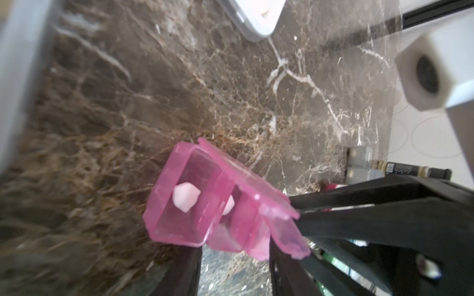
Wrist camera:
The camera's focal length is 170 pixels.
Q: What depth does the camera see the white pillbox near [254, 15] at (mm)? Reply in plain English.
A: I'd say 94 mm.
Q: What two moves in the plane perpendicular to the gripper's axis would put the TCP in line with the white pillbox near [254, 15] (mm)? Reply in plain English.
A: 11 mm right and 108 mm up.
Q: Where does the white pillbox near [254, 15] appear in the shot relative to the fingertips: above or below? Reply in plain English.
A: In the shot, the white pillbox near [254, 15] is above the fingertips.
